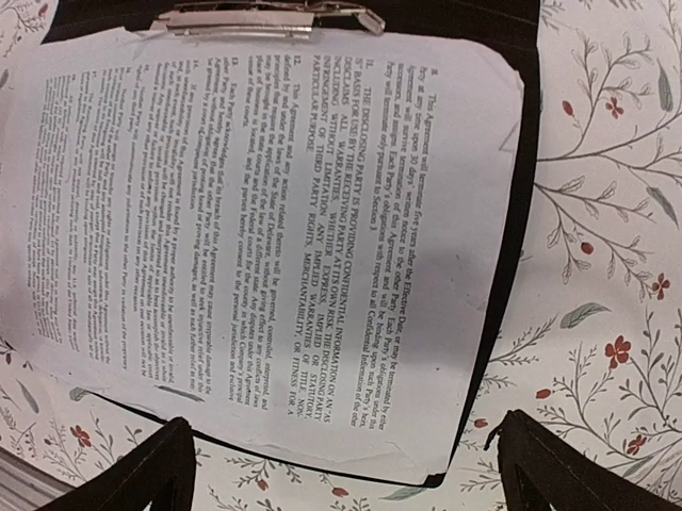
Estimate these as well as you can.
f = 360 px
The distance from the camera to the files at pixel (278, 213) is 6 inches.
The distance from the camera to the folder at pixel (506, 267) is 6 inches.
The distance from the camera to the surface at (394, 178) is 6 inches.
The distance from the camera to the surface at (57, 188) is 6 inches.
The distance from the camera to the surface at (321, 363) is 6 inches.
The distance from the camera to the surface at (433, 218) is 6 inches.
